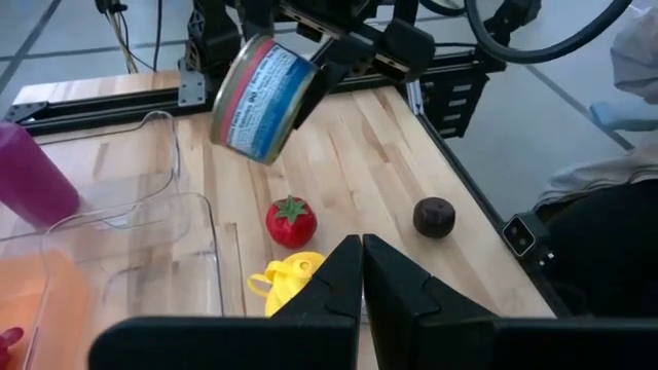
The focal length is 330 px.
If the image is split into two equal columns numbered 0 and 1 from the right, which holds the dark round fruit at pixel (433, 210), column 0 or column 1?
column 0
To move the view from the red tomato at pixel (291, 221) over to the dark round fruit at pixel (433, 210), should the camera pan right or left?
right
